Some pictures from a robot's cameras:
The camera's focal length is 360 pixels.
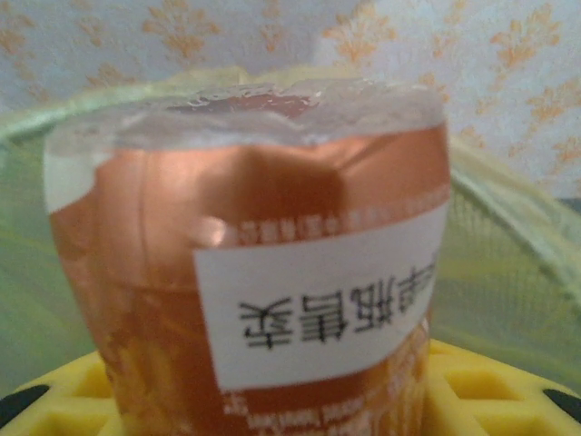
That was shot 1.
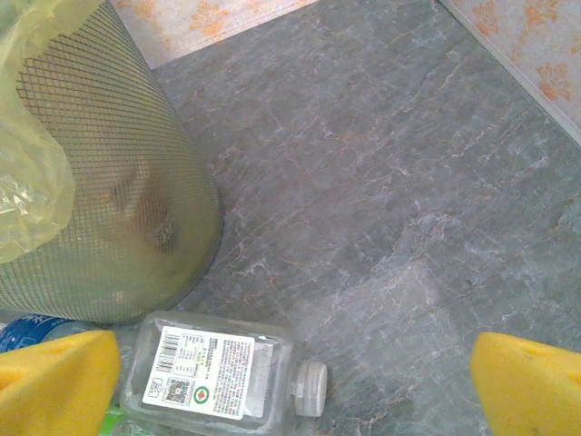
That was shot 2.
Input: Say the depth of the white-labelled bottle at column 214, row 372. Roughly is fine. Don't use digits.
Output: twenty-eight centimetres
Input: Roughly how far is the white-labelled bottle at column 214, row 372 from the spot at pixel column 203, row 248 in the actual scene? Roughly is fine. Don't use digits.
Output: twelve centimetres
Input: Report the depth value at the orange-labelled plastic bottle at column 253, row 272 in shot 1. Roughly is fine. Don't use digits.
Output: five centimetres
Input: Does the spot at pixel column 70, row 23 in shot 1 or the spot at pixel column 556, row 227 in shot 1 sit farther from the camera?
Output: the spot at pixel column 70, row 23 in shot 1
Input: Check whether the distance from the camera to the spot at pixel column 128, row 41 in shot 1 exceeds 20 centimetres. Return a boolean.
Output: true
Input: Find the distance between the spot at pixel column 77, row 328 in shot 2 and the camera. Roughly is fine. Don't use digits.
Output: thirty-two centimetres
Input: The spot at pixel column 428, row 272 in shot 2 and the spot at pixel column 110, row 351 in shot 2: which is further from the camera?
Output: the spot at pixel column 428, row 272 in shot 2
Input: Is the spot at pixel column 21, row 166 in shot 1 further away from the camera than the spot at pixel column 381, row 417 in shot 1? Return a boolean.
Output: true
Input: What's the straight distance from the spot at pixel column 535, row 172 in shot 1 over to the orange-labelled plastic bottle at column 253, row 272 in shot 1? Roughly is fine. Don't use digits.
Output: fifty-one centimetres
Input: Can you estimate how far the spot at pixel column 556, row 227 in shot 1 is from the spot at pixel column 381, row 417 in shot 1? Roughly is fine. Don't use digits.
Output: ten centimetres
